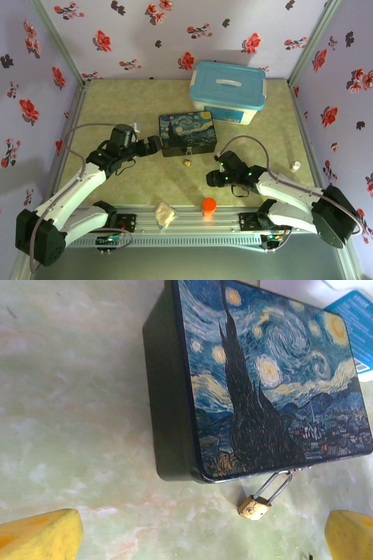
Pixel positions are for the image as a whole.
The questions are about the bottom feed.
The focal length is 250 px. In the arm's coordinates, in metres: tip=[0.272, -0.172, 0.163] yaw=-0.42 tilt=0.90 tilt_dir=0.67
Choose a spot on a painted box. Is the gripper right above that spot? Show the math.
Painted box: at (269, 386)
Where the gripper would land: (119, 499)
Offset right in the picture ≈ 0.102 m
Offset up in the picture ≈ 0.099 m
Picture right, in the arm's axes = (cos(yaw), sin(yaw)) = (cos(-0.42), sin(-0.42)) = (0.913, -0.408)
Picture up, in the arm's axes = (-sin(yaw), cos(yaw)) = (0.408, 0.913)
Move = offset right × picture right + offset up × picture up = 0.102 × (0.913, -0.408) + 0.099 × (0.408, 0.913) = (0.134, 0.049) m
New position = tip + move = (0.272, -0.172) + (0.134, 0.049) = (0.406, -0.123) m
Distance to move = √(0.134² + 0.049²) = 0.143 m
Lined up (within 0.02 m)? 0.143 ≥ 0.02, so no
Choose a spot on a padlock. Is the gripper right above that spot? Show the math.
Padlock: at (254, 507)
Where the gripper would land: (119, 499)
Offset right in the picture ≈ 0.139 m
Offset up in the picture ≈ -0.008 m
Picture right, in the arm's axes = (cos(yaw), sin(yaw)) = (cos(-0.42), sin(-0.42)) = (0.913, -0.408)
Picture up, in the arm's axes = (-sin(yaw), cos(yaw)) = (0.408, 0.913)
Move = offset right × picture right + offset up × picture up = 0.139 × (0.913, -0.408) + (-0.008) × (0.408, 0.913) = (0.124, -0.064) m
New position = tip + move = (0.272, -0.172) + (0.124, -0.064) = (0.396, -0.236) m
Distance to move = √(0.124² + (-0.064)²) = 0.140 m
Lined up (within 0.02 m)? 0.140 ≥ 0.02, so no
